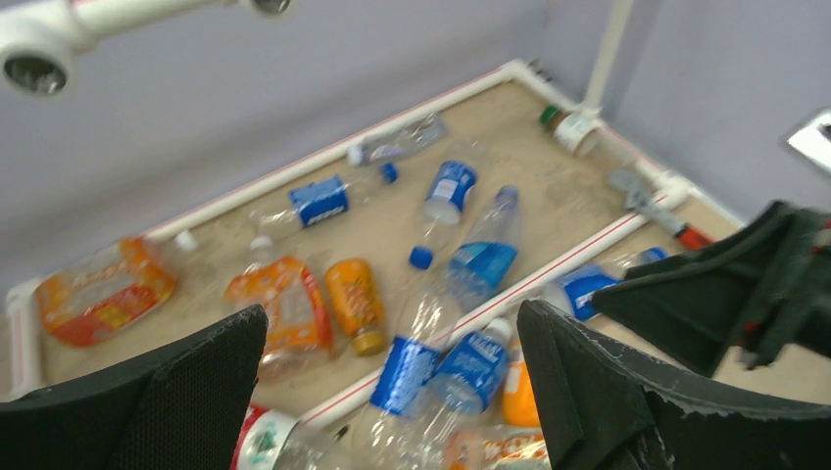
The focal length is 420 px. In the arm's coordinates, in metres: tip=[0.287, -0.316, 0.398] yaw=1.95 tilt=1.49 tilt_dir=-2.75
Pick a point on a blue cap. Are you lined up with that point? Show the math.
Blue cap: at (422, 254)
Going straight down, the gripper lands: below the picture
Offset right in the picture ≈ -0.015 m
Offset up in the picture ≈ 0.251 m
Picture right, in the arm's axes = (cos(yaw), sin(yaw)) = (cos(1.95), sin(1.95)) = (-0.370, 0.929)
Picture up, in the arm's axes = (-sin(yaw), cos(yaw)) = (-0.929, -0.370)
Move = offset right × picture right + offset up × picture up = -0.015 × (-0.370, 0.929) + 0.251 × (-0.929, -0.370) = (-0.228, -0.107) m
Target = tip + move = (0.287, -0.316) + (-0.228, -0.107) = (0.059, -0.423) m
Distance to move = √((-0.228)² + (-0.107)²) = 0.252 m
Lined up (within 0.02 m)? 0.252 ≥ 0.02, so no
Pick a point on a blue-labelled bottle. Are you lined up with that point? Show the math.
Blue-labelled bottle: at (483, 258)
Going straight down, the gripper lands: below the picture
Offset right in the picture ≈ 0.064 m
Offset up in the picture ≈ 0.238 m
Picture right, in the arm's axes = (cos(yaw), sin(yaw)) = (cos(1.95), sin(1.95)) = (-0.370, 0.929)
Picture up, in the arm's axes = (-sin(yaw), cos(yaw)) = (-0.929, -0.370)
Move = offset right × picture right + offset up × picture up = 0.064 × (-0.370, 0.929) + 0.238 × (-0.929, -0.370) = (-0.245, -0.029) m
Target = tip + move = (0.287, -0.316) + (-0.245, -0.029) = (0.042, -0.345) m
Distance to move = √((-0.245)² + (-0.029)²) = 0.247 m
Lined up (within 0.02 m)? 0.247 ≥ 0.02, so no
